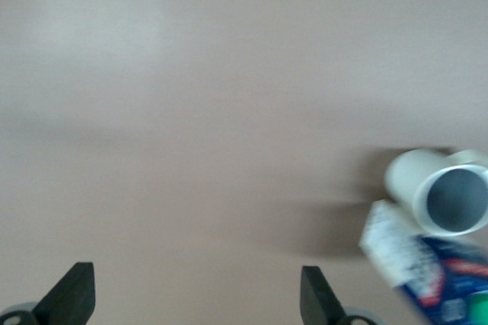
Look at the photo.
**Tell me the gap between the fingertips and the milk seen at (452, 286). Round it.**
Roughly 29cm.

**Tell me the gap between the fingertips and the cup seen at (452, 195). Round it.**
Roughly 41cm.

